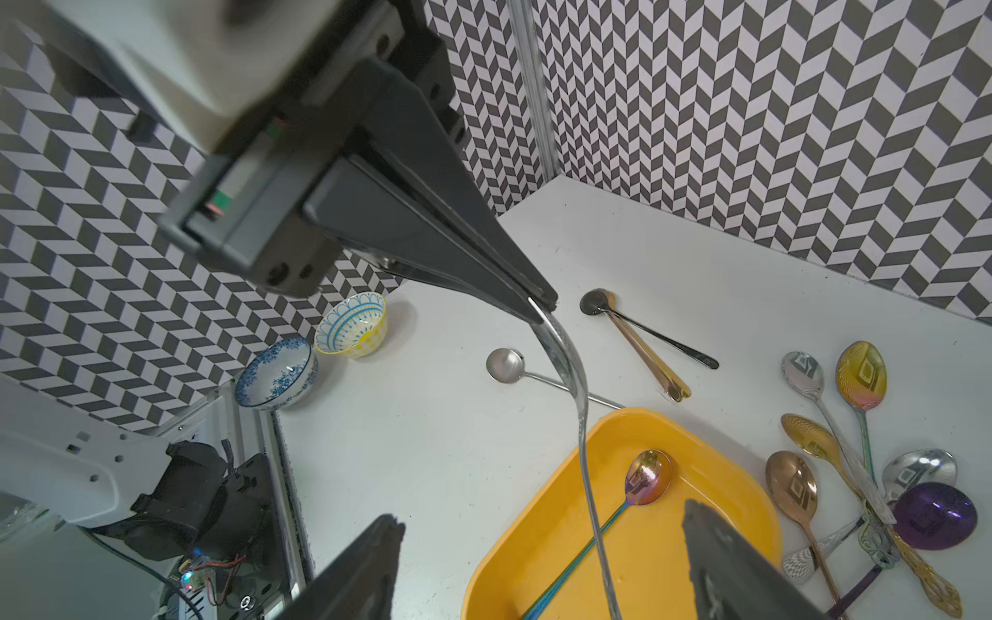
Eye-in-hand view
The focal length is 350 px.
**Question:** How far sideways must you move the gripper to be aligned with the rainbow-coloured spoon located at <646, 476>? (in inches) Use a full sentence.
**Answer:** To line the gripper up with the rainbow-coloured spoon located at <646, 476>, it needs to move 5 in right.

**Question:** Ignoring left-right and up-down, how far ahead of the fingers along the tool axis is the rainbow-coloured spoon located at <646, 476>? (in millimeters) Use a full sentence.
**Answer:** The forward offset of the rainbow-coloured spoon located at <646, 476> from the gripper's fingertips along the approach axis is 178 mm.

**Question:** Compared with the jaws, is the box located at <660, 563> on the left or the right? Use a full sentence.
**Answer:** To center on the box located at <660, 563>, the arm must translate right.

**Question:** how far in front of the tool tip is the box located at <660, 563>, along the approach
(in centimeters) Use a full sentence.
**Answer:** Along the gripper's pointing direction, the box located at <660, 563> lies ahead of the fingertips by 13 cm.

